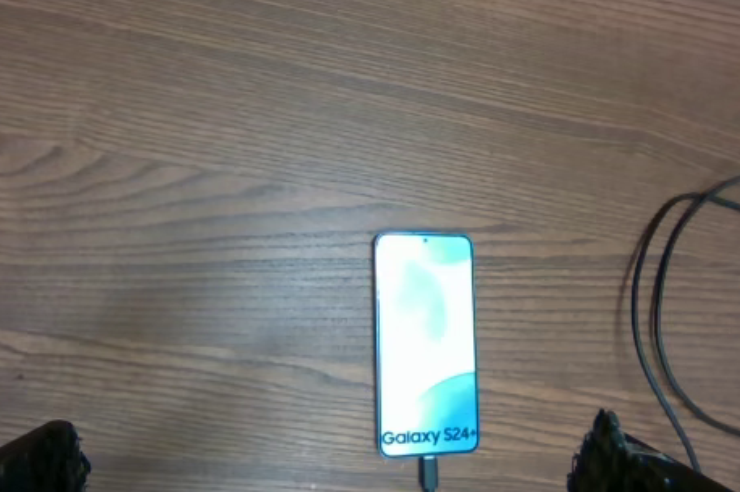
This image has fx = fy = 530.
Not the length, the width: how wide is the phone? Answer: 2.8 in
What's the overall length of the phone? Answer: 6.1 in
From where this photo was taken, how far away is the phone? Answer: 14.5 in
